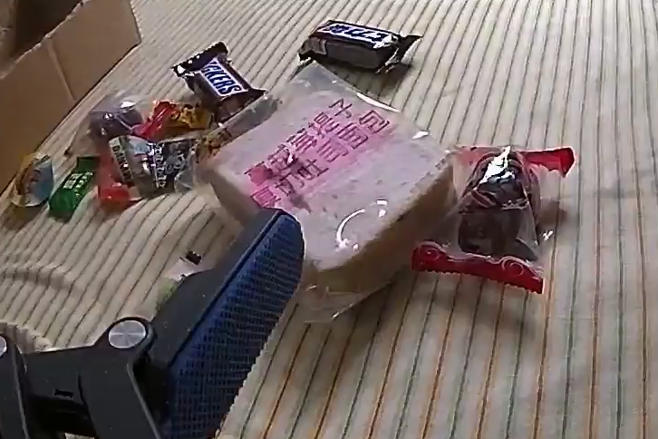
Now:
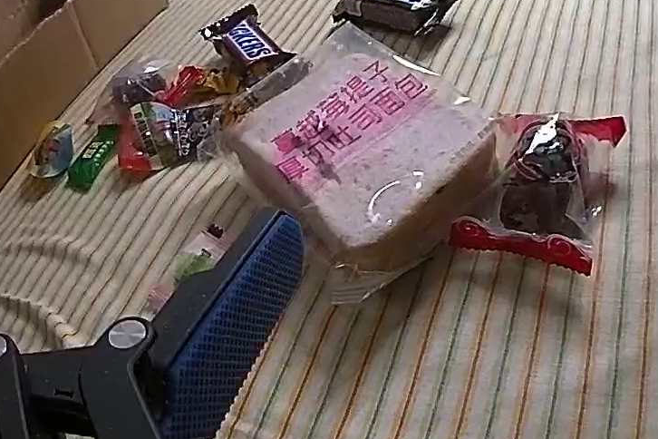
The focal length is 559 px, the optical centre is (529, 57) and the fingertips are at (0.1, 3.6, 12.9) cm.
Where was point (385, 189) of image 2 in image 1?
[352, 217]
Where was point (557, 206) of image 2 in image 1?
[510, 231]
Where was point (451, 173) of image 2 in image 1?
[412, 202]
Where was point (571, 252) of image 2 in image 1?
[524, 273]
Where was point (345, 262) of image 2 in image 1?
[317, 284]
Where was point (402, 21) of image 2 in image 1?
[365, 59]
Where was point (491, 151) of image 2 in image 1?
[449, 181]
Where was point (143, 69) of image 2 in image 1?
[120, 104]
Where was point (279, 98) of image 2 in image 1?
[251, 133]
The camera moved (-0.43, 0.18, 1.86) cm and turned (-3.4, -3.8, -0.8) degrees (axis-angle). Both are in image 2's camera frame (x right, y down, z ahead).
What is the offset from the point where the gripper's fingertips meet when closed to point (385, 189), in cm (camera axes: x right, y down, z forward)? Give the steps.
Match in image 1: (352, 217)
Lens distortion: too large to triangulate
Depth by eye ≈ 19.7 cm
Right of the camera ≈ -5.3 cm
Down from the camera ≈ 4.9 cm
Offset = (right, down, depth) - fingertips = (-5.3, 4.9, 19.7) - (0.1, 3.6, 12.9) = (-5.4, 1.3, 6.8) cm
Would closing now pinch that exact spot? no
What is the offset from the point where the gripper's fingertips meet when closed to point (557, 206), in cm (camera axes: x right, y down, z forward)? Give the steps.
Match in image 1: (510, 231)
Lens distortion: too large to triangulate
Depth by eye ≈ 20.1 cm
Right of the camera ≈ 1.1 cm
Down from the camera ≈ 5.5 cm
Offset = (right, down, depth) - fingertips = (1.1, 5.5, 20.1) - (0.1, 3.6, 12.9) = (1.0, 1.9, 7.2) cm
Would closing now pinch that exact spot? no
